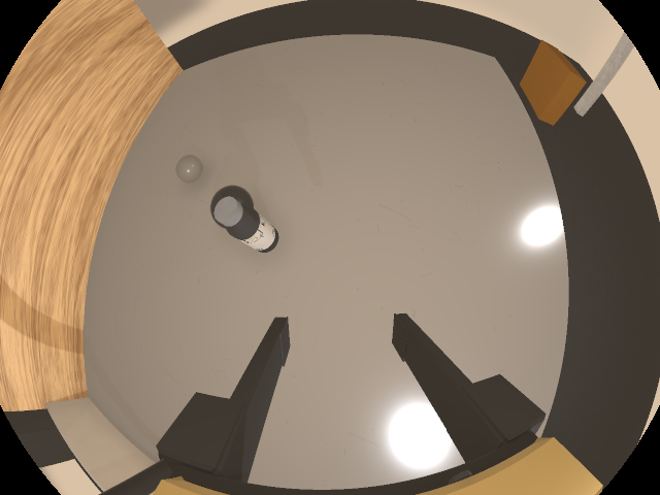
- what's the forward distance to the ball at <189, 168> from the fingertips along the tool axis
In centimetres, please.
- 22 cm.
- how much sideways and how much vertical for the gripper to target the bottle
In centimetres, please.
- 10 cm to the left, 7 cm up.
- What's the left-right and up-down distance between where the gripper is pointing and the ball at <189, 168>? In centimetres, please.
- 25 cm to the left, 18 cm up.
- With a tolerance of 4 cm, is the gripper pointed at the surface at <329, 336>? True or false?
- False.
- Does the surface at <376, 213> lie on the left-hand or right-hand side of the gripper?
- Right.
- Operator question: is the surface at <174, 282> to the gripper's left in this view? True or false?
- True.
